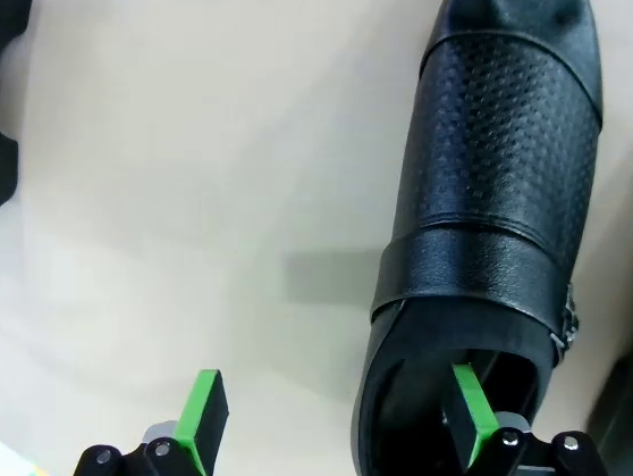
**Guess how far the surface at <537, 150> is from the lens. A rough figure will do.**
5 inches.

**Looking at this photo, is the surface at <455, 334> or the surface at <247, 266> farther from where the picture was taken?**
The surface at <247, 266>.

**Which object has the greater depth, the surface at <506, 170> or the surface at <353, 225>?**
The surface at <353, 225>.

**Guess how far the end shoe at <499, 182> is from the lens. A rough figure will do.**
5 inches.

